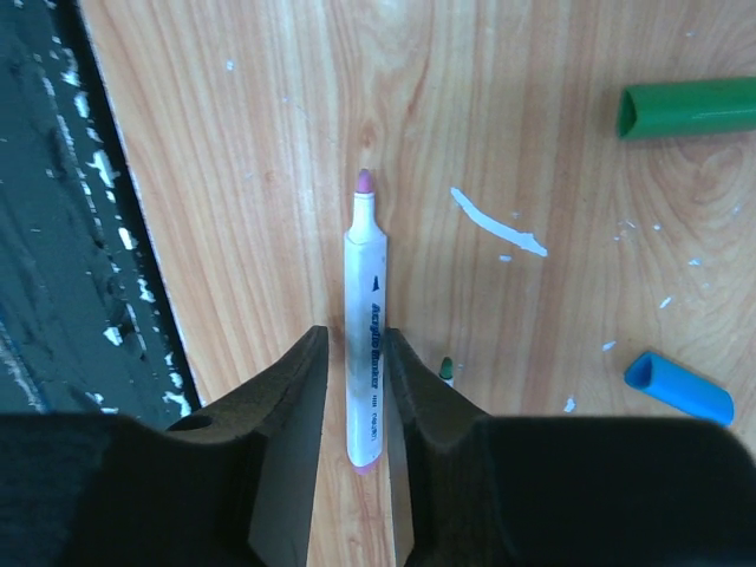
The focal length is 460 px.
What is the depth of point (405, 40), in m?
0.114
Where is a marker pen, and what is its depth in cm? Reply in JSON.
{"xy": [366, 242], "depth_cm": 13.5}
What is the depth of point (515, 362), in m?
0.153
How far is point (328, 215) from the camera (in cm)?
13.8
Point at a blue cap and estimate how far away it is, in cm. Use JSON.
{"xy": [652, 375], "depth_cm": 13.8}
